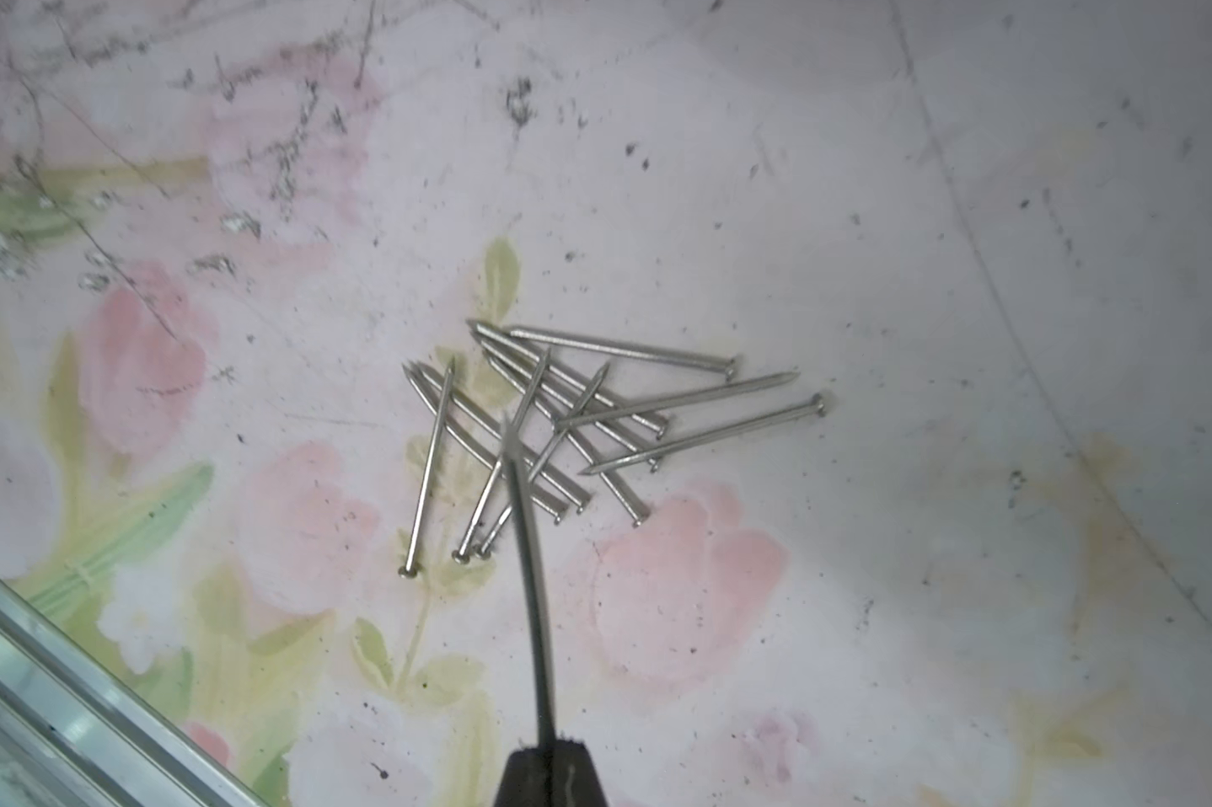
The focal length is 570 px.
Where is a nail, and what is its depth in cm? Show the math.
Position in the image: (440, 411)
Edges: (406, 577), (453, 362)
Size in pixels = sqrt((453 - 406)**2 + (577 - 362)**2) = 220 px
Real size ~ 7.3 cm
Depth = focal length * real size / size in pixels = 570 * 7.3 / 220 = 18.9 cm
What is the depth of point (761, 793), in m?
0.185
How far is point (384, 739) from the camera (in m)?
0.217
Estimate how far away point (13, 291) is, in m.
0.238
